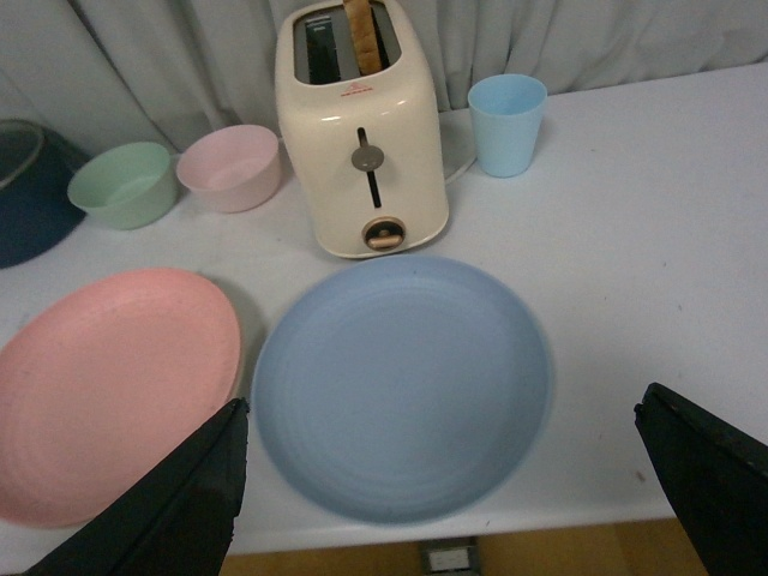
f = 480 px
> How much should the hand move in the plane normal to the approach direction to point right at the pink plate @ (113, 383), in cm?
left by 24.7 and down by 20.7
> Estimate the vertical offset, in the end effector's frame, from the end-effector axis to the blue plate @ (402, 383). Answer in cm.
down by 18.0
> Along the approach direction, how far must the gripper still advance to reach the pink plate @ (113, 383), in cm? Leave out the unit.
24.4
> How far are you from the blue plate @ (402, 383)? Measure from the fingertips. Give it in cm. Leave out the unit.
28.1
